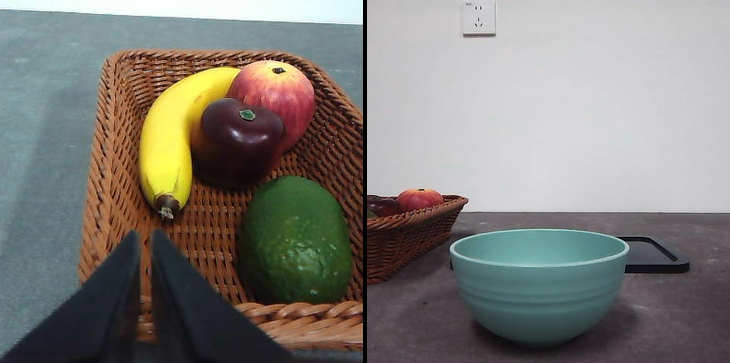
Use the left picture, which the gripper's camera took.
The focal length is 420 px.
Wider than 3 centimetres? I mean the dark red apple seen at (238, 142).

yes

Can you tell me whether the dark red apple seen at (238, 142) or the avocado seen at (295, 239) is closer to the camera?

Of the avocado seen at (295, 239) and the dark red apple seen at (238, 142), the one nearer the lens is the avocado.

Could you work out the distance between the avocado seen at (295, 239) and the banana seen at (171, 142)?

The actual distance between the avocado seen at (295, 239) and the banana seen at (171, 142) is close to 10.9 centimetres.

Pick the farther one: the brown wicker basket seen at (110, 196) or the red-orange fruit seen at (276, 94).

Of the pair the brown wicker basket seen at (110, 196) and the red-orange fruit seen at (276, 94), the one farther out is the red-orange fruit.

